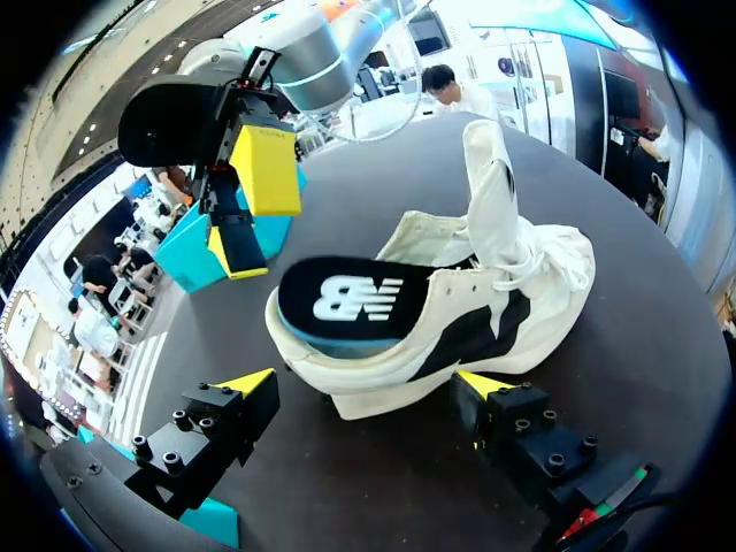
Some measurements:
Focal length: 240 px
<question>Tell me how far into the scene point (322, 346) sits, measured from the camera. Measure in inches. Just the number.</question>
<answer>5.5</answer>
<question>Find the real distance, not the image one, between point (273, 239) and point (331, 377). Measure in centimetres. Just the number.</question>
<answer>34.7</answer>
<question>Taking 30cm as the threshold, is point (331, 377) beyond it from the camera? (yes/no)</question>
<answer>No</answer>
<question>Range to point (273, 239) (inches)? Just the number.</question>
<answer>16.4</answer>
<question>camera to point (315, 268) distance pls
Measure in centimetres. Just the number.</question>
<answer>14.4</answer>
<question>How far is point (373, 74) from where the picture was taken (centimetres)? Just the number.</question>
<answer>258.1</answer>
